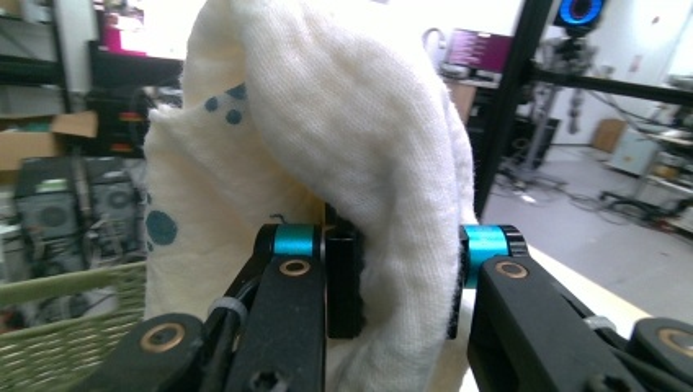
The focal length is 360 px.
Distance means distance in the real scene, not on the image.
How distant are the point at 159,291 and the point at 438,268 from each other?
0.103 meters

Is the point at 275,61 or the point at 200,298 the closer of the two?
the point at 275,61

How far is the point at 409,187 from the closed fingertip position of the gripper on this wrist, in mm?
36

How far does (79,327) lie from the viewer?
0.315 metres

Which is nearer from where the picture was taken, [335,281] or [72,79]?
[335,281]

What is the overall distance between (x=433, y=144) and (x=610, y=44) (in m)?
5.315

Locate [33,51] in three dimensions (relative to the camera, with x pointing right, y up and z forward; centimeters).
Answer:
(-200.3, 92.1, 225.9)

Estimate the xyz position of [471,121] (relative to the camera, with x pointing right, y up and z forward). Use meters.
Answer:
(1.324, 0.767, 3.708)

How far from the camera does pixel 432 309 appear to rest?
7.5cm

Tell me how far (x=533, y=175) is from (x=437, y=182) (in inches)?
153.30

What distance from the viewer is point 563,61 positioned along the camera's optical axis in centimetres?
123.0

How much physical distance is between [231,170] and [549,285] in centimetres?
9.1

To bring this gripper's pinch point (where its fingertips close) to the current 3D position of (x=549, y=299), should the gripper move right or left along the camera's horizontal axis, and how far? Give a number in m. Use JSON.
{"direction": "right", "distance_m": 0.027}

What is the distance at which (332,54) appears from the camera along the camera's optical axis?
8.1cm

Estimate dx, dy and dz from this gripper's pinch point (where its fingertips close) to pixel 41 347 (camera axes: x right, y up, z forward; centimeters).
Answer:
(-27.4, -12.6, 19.2)

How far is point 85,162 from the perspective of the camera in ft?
5.051

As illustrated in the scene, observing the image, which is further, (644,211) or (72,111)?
(644,211)

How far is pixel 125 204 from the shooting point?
4.781 ft

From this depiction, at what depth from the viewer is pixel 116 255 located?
1477mm

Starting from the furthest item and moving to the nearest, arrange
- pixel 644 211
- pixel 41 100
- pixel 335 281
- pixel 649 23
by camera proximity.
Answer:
pixel 649 23
pixel 644 211
pixel 41 100
pixel 335 281

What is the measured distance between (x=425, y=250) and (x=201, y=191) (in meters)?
0.082

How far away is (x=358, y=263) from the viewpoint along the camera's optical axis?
89 millimetres

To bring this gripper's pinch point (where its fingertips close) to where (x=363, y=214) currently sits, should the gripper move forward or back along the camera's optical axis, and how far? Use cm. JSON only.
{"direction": "back", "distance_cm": 2.6}

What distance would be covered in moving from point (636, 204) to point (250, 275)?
158.97 inches

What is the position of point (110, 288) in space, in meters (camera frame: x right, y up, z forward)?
(-0.210, -0.084, 0.314)

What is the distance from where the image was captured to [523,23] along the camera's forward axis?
121.7cm

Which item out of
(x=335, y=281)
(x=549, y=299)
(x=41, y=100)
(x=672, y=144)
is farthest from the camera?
(x=672, y=144)
